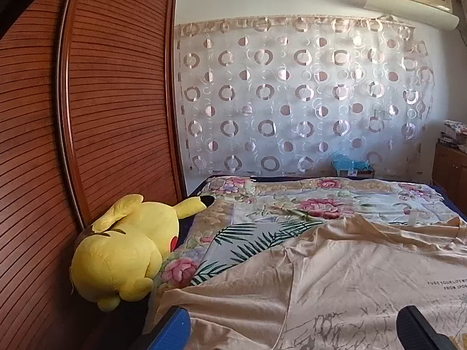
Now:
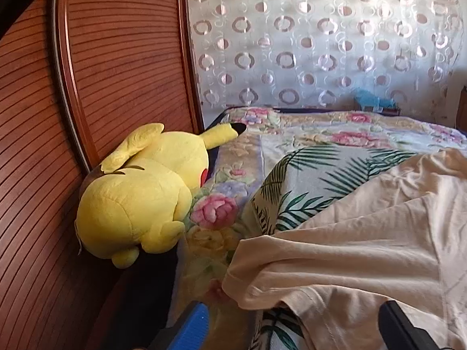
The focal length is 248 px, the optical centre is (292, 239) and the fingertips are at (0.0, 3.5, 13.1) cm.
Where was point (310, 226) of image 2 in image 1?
[205, 284]
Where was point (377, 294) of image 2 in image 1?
[225, 327]
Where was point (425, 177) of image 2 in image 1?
[319, 244]
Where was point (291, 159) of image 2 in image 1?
[217, 236]
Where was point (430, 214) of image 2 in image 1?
[296, 276]
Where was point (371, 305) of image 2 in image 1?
[219, 333]
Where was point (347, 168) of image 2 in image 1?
[255, 241]
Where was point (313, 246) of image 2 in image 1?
[199, 296]
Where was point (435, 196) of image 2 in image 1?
[307, 261]
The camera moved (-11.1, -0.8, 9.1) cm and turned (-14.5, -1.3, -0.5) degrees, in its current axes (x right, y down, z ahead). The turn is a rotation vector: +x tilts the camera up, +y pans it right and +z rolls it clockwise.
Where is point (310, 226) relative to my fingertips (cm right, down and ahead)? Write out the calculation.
In image 1: (205, 284)
Lens distortion: small
Corrected for the turn = (205, 284) rotated by (14.5, 1.3, 0.5) degrees = (212, 220)
Disparity in x = 212 - 310 = -98 px
Pixels from centre = 212 - 292 = -80 px
Depth = (focal length * move right - pixels from centre * move ahead) / disparity = (248 * (-11.1) - (-80) * 9.1) / (-98) = (-2752.8 - (-728)) / (-98) = -2024.8 / (-98) = 20.7 cm
Right of the camera = (x - centre x) * depth / focal length = (310 - 292) * 20.7 / 248 = 1.5 cm
Down from the camera = (y - centre y) * depth / focal length = (226 - 239) * 20.7 / 248 = -1.1 cm
From the fingertips = (right, down, depth) - fingertips = (1.5, -1.1, 20.7) - (0.0, 3.5, 13.1) = (1.5, -4.6, 7.6) cm
Is that point where the fingertips would close? no
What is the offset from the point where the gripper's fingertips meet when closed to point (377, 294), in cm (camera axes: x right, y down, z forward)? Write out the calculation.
In image 1: (225, 327)
Lens distortion: too large to triangulate
Depth by eye: about 14.1 cm
Right of the camera: about 5.1 cm
Down from the camera: about 3.3 cm
From the fingertips = (right, down, depth) - fingertips = (5.1, 3.3, 14.1) - (0.0, 3.5, 13.1) = (5.1, -0.2, 1.0) cm
Is that point where the fingertips would close? no
